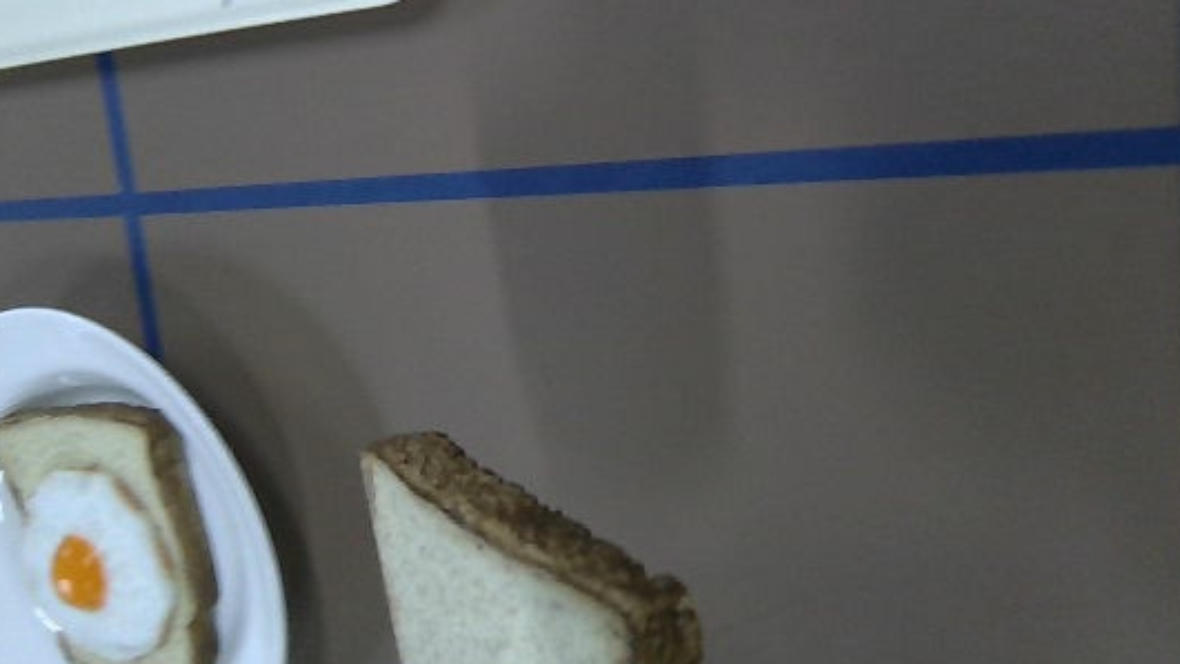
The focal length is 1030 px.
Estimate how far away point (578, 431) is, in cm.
35.9
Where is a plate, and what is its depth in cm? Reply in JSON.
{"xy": [27, 356], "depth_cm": 45.4}
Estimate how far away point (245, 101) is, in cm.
40.6
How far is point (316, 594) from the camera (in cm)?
43.0
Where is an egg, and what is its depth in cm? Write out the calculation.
Pixel: (98, 560)
Opposite edges: (62, 471), (131, 656)
Apparent size = sqrt((131 - 62)^2 + (656 - 471)^2) = 197 px
Real size: about 8.8 cm
Distance from the camera = focal length * real size / apparent size = 1030 * 8.8 / 197 = 46.0 cm
